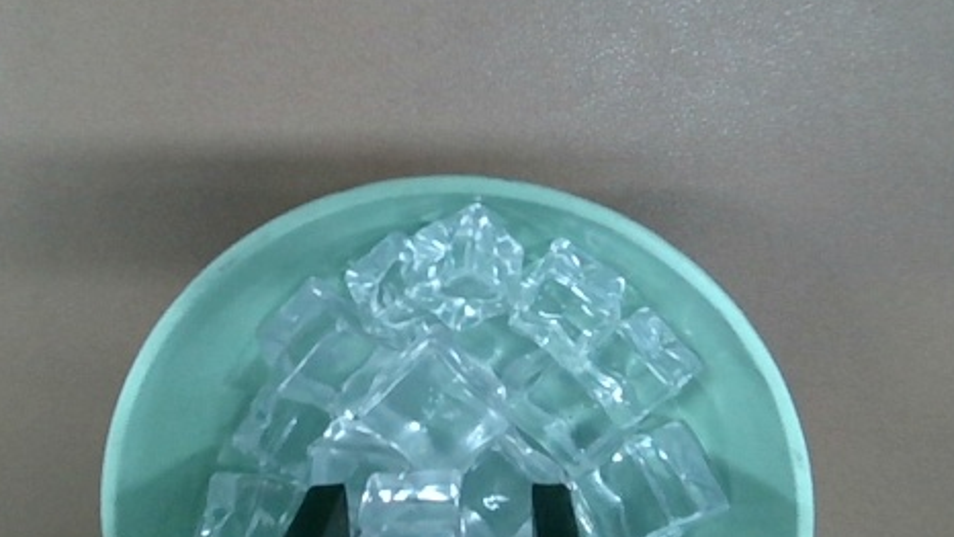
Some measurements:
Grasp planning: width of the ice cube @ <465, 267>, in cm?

2.7 centimeters

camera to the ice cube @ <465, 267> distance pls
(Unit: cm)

16.5 centimeters

